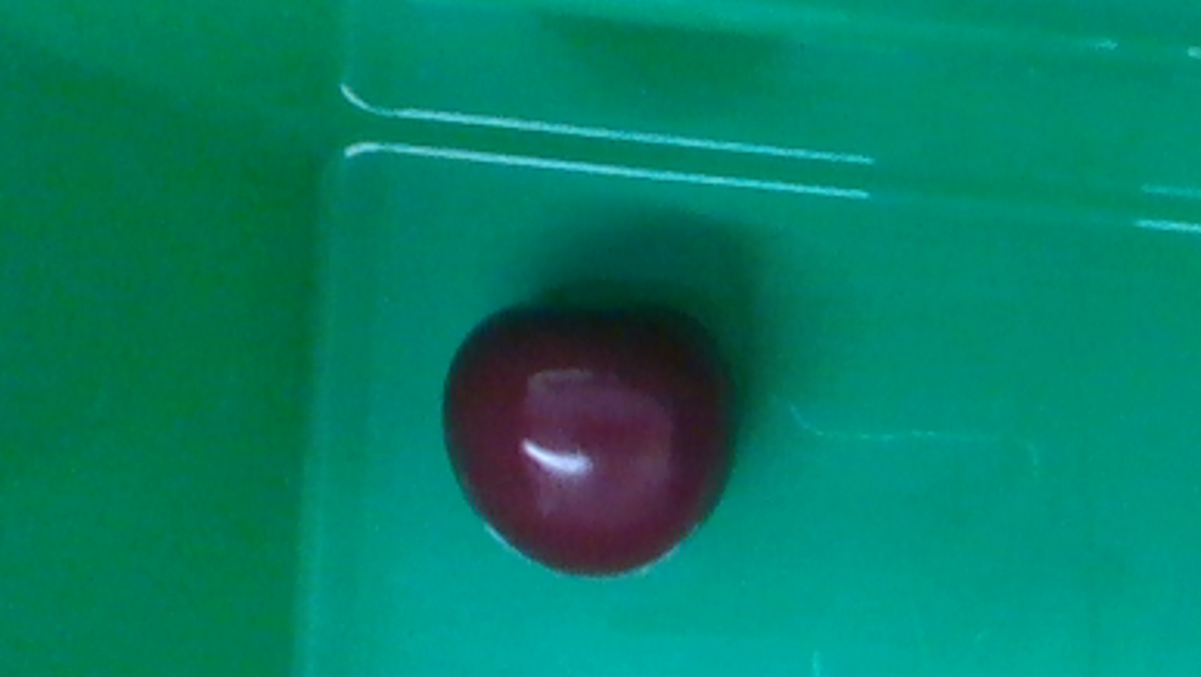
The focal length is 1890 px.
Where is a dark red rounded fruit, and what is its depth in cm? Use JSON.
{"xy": [584, 417], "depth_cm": 33.6}
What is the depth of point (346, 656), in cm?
39.0
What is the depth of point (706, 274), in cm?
37.4
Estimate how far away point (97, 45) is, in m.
0.280
